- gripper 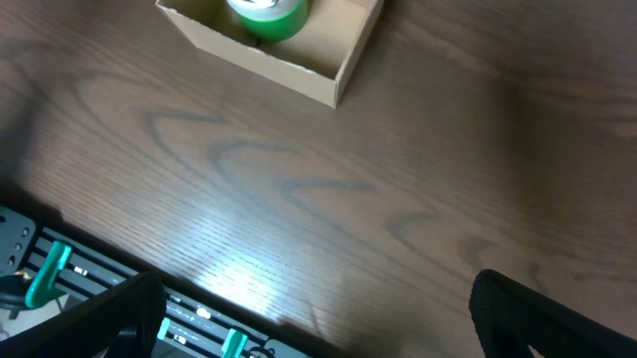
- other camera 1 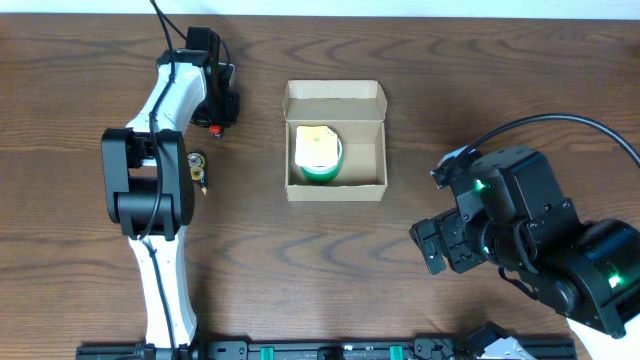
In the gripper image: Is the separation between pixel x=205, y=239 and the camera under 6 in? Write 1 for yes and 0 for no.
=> 0
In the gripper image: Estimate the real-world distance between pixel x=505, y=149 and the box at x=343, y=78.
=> roughly 8.5 in
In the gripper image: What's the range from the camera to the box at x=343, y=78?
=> roughly 12.8 in
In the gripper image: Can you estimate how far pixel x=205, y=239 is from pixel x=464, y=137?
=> roughly 13.2 in
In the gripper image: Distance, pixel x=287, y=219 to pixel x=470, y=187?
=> roughly 8.8 in
